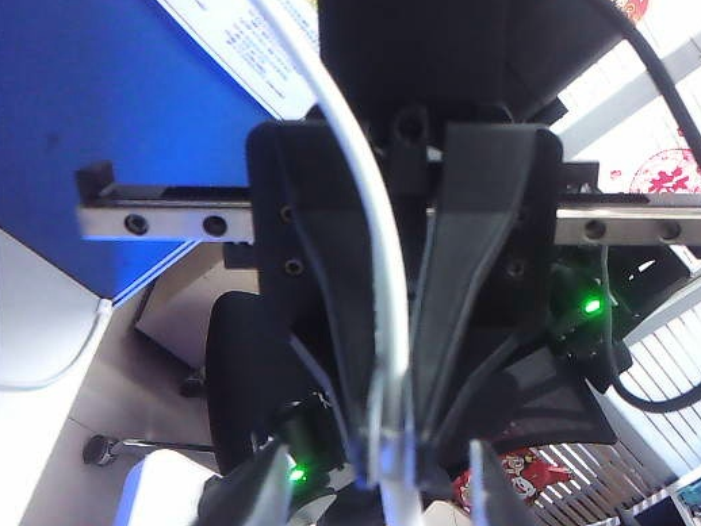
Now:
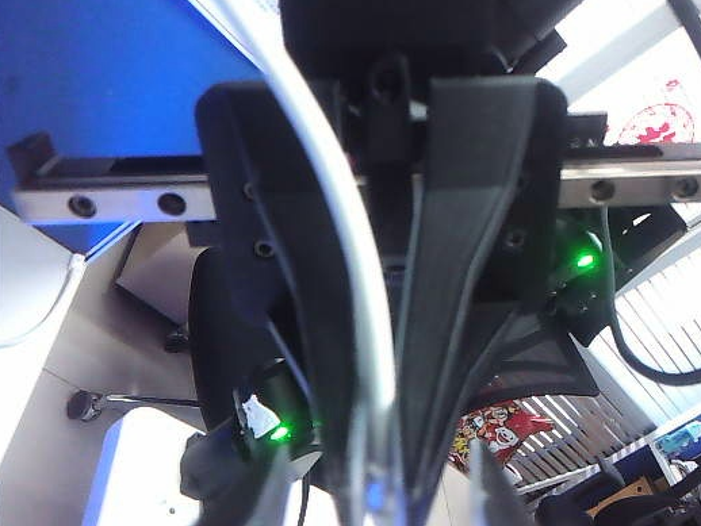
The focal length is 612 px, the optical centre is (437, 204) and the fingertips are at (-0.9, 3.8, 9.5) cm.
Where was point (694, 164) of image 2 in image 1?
[677, 210]
